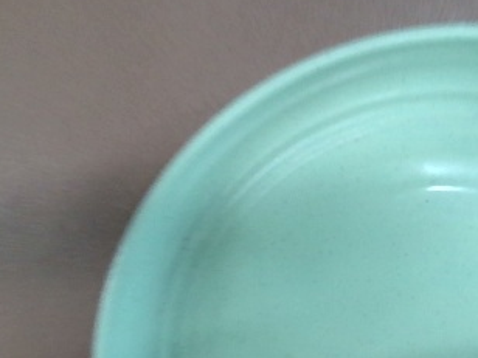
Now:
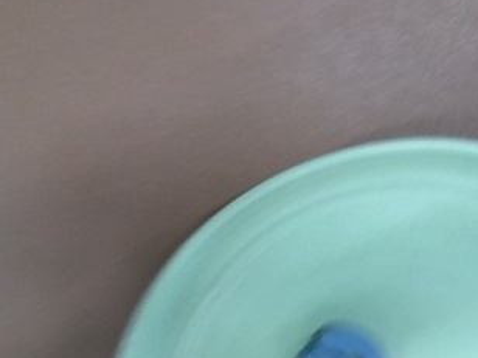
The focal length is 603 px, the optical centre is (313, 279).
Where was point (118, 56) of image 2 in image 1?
out of view
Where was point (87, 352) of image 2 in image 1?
[98, 229]
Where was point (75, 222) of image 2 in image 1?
[116, 76]
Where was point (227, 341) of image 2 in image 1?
[254, 246]
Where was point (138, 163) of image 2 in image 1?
[200, 22]
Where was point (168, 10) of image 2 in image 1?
out of view
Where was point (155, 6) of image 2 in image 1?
out of view
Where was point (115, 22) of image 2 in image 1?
out of view
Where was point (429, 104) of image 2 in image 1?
out of view
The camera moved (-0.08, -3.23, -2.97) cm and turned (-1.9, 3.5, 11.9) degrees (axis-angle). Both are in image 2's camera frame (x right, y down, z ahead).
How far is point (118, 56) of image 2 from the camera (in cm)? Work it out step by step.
In image 1: out of view, so can't triangulate
Depth ~ 18.9 cm
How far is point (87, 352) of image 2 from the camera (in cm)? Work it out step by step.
In image 1: (98, 229)
Lens distortion: small
Corrected for the turn = (98, 229) rotated by (1.9, -3.5, -11.9) degrees = (47, 258)
Shift in y = 258 - 352 = -94 px
Pixels from centre = 258 - 279 = -21 px
Depth = (focal length * move down - pixels from centre * move ahead) / shift = (603 * (-3.23) - (-21) * (-2.97)) / (-94) = (-1947.69 - 62.37) / (-94) = -2010.06 / (-94) = 21.4 cm
